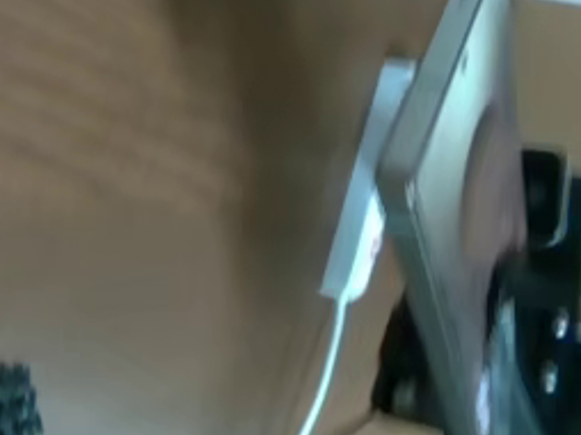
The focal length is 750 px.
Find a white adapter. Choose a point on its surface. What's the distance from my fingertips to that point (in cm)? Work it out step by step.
Where the fingertips would meet: pixel (386, 416), depth ≈ 9.5 cm
White adapter: pixel (360, 220), depth ≈ 65.4 cm
Ahead = object depth - fingertip depth = 65.4 - 9.5 = 55.9 cm
Right of the fingertips ≈ -2.9 cm
Down from the fingertips ≈ 2.6 cm
Distance = sqrt(ahead^2 + right^2 + down^2) = sqrt(55.9^2 + (-2.9)^2 + 2.6^2) = 56.0 cm
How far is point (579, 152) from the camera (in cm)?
101.6
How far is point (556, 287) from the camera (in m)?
0.287
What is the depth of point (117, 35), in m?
0.334
